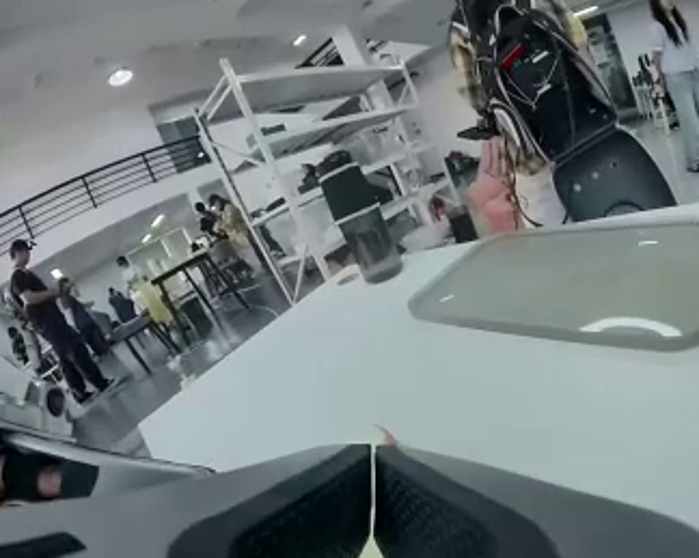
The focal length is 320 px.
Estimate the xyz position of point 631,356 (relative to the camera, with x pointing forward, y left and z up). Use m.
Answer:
(0.201, -0.221, -0.061)

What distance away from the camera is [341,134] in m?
2.973

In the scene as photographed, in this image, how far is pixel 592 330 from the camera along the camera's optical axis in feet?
0.797

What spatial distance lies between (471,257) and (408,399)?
0.310m

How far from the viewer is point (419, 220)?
383.5cm

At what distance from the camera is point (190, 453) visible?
14.74 inches

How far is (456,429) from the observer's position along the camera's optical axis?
0.237 meters

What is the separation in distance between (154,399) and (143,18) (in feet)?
9.819

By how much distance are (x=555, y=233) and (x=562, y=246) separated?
0.056 m

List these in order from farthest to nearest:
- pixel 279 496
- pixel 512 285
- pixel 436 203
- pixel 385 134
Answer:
pixel 436 203 → pixel 385 134 → pixel 512 285 → pixel 279 496

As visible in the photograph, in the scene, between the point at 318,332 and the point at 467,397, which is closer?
the point at 467,397

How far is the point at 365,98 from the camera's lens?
11.690 feet

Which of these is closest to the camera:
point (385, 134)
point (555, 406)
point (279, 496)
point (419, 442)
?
point (279, 496)

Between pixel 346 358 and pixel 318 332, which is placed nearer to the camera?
pixel 346 358

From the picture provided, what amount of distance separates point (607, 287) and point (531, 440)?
0.200 meters

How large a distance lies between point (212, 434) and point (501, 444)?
36.4 cm

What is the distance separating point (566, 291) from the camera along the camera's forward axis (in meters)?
0.314

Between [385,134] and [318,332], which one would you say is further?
[385,134]

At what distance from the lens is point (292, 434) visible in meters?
0.331

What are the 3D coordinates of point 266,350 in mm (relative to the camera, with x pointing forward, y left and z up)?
(588, 154, -130)

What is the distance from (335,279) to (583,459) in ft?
2.304

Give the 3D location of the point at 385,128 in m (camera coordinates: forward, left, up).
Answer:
(2.749, -0.302, 1.349)

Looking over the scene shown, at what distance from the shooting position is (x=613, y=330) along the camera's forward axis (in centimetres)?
22.8
